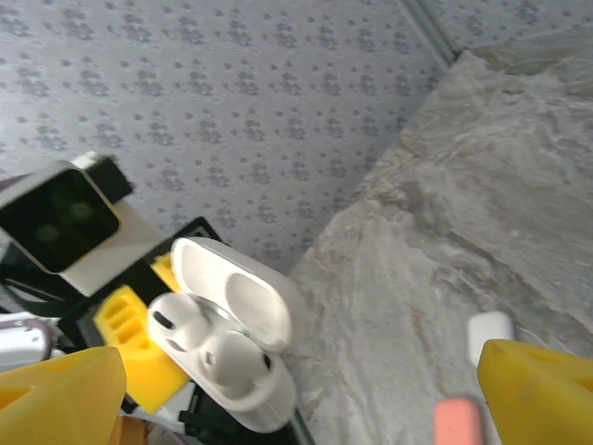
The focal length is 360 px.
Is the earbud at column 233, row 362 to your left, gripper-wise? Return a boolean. true
